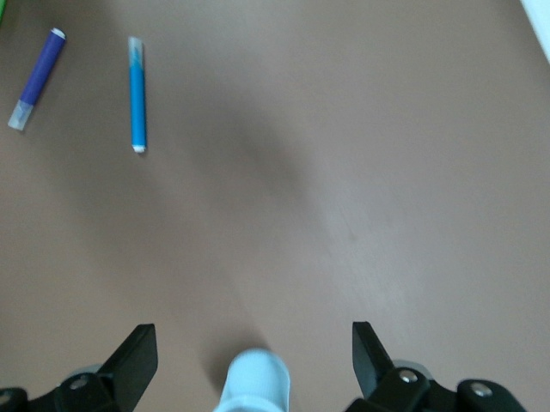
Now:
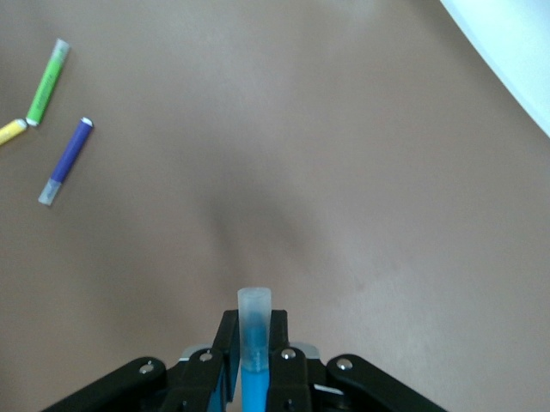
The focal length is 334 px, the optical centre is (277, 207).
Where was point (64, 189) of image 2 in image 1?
[37, 113]
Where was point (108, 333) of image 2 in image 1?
[95, 268]
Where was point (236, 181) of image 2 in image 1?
[231, 118]
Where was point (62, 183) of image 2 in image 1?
[34, 106]
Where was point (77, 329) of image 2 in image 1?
[63, 262]
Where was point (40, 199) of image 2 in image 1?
[10, 123]
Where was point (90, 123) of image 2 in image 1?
[63, 35]
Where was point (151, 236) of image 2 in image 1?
[138, 172]
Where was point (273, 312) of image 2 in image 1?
on the gripper
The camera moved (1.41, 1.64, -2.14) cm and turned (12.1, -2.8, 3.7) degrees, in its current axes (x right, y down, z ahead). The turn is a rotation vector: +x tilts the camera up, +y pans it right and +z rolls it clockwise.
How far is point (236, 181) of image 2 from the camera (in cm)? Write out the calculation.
Match in image 1: (231, 118)
Lens distortion: small
With the camera's turn undone = (231, 118) rotated by (-12.1, 2.8, -3.7) degrees = (246, 193)
Disparity in y = 193 - 181 = 12 px
Pixels from centre = 193 - 207 = -14 px
Depth = (focal length * move down - pixels from centre * move ahead) / disparity = (334 * 1.64 - (-14) * (-2.14)) / 12 = (547.76 - 29.96) / 12 = 517.8 / 12 = 43.1 cm
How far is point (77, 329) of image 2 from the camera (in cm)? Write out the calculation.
Match in image 1: (63, 262)
Lens distortion: small
With the camera's turn undone = (63, 262) rotated by (-12.1, 2.8, -3.7) degrees = (79, 349)
Disparity in y = 349 - 329 = 20 px
Pixels from centre = 349 - 207 = 142 px
Depth = (focal length * move down - pixels from centre * move ahead) / disparity = (334 * 1.64 - 142 * (-2.14)) / 20 = (547.76 - (-303.88)) / 20 = 851.64 / 20 = 42.6 cm
